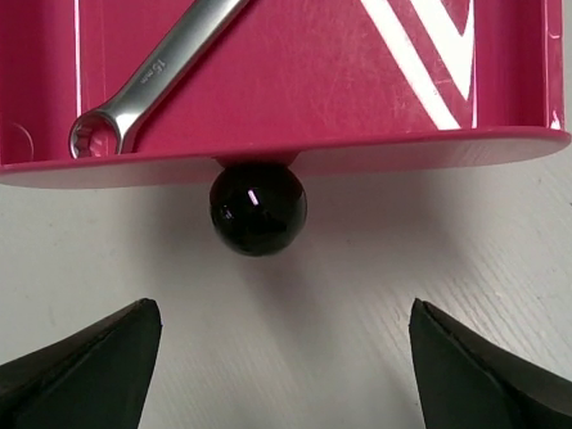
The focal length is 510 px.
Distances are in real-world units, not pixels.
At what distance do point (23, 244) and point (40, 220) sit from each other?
0.018 metres

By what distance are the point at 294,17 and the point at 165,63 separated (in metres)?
0.046

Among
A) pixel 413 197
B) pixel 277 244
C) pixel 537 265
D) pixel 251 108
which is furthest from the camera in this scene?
pixel 413 197

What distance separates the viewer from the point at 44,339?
0.944ft

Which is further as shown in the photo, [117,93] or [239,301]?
[239,301]

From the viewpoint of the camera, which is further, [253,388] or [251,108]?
[253,388]

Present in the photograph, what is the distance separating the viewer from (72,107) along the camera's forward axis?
18.5cm

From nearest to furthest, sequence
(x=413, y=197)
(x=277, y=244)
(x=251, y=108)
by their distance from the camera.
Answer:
(x=277, y=244)
(x=251, y=108)
(x=413, y=197)

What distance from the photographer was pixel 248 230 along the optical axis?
148 mm

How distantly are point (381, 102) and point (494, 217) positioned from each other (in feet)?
0.398

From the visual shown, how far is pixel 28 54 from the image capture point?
177 mm

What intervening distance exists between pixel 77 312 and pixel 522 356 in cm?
23.9

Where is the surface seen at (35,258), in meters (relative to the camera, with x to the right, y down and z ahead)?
(-0.151, 0.027, 0.305)

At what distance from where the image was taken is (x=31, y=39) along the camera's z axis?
179 mm

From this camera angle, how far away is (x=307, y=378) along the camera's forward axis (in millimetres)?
248

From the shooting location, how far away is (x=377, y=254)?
26.0cm

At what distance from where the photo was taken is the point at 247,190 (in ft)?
0.481

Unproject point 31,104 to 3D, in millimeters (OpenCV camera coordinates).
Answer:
(-86, -37, 176)

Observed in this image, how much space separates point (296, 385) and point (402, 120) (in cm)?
14.9

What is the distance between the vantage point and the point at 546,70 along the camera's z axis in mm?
134

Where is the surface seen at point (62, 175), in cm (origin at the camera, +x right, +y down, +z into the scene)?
(-7.1, -1.2, 16.3)

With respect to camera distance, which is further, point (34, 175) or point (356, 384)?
point (356, 384)

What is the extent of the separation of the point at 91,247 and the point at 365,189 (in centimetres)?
16.3
